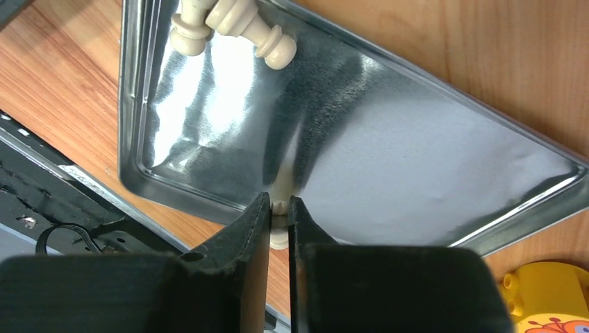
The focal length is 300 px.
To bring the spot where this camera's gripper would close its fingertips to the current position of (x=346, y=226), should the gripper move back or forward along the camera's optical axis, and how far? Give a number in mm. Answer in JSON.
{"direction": "forward", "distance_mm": 27}

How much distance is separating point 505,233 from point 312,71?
137 millimetres

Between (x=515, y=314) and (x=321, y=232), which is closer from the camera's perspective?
(x=321, y=232)

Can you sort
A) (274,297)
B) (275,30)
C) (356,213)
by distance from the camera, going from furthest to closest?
(274,297) > (356,213) > (275,30)

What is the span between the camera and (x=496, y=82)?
105 millimetres

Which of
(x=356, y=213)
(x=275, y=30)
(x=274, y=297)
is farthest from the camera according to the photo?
(x=274, y=297)

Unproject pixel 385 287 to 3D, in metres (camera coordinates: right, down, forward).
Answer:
(0.010, 0.013, 0.031)

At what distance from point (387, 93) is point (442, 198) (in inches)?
2.78

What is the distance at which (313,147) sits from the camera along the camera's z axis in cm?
13.5

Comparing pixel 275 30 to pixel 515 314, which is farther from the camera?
pixel 515 314

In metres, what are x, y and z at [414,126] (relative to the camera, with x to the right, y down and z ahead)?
(0.050, -0.016, 0.121)

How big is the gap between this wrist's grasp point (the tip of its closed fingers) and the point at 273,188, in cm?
1.2

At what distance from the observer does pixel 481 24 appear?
93mm

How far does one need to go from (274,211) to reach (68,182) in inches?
5.46

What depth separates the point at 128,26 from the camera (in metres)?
0.101

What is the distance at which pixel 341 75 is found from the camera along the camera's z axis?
0.109m

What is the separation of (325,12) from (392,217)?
0.115m

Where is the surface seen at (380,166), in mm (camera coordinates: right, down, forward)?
(41, 1, 139)

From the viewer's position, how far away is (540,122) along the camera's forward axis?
0.373ft

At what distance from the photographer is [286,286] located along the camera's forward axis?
0.835 ft

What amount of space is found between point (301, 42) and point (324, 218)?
0.338 feet

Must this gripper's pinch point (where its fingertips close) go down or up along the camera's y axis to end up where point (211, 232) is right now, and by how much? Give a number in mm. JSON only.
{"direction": "down", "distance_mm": 29}

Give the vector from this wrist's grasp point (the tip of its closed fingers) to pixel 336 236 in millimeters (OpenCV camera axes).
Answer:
(34, 27, 37)

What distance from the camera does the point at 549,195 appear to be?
0.138m

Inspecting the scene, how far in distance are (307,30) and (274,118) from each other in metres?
0.040

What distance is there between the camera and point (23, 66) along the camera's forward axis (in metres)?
0.125
